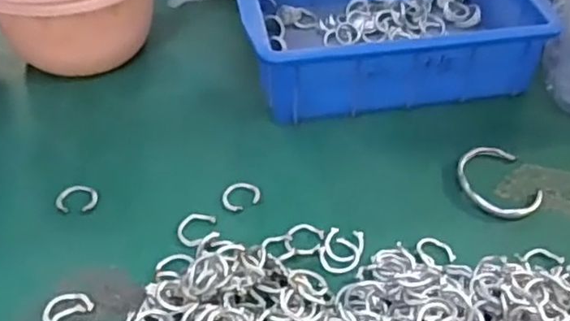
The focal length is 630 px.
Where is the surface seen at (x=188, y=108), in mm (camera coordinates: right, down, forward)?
(-76, -42, 509)

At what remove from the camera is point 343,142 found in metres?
0.48

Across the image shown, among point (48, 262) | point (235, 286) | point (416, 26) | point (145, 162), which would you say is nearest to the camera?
point (235, 286)

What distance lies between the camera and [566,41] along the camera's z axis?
500 millimetres

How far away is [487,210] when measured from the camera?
0.43 meters

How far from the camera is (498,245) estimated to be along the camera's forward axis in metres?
0.41

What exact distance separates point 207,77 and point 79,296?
220 millimetres

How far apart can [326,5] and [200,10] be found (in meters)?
0.12

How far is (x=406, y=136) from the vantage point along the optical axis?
48.9 cm

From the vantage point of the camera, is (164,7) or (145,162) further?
(164,7)

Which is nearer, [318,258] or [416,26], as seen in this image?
[318,258]

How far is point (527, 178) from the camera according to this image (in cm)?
45.1

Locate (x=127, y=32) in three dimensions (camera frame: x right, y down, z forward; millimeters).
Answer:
(-125, -102, 513)

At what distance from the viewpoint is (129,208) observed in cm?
43.5

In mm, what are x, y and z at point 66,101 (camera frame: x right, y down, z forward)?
(-172, -47, 517)

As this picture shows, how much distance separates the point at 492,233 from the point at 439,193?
0.05m

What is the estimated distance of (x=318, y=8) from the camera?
602 millimetres

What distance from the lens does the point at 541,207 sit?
43.0cm

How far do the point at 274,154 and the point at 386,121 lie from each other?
3.87 inches

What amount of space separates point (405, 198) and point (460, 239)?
4.9cm

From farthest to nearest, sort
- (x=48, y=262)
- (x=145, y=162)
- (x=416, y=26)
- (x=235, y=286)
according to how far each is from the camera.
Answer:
(x=416, y=26), (x=145, y=162), (x=48, y=262), (x=235, y=286)

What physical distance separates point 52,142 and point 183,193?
0.384 feet

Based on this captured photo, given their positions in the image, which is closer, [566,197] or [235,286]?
[235,286]
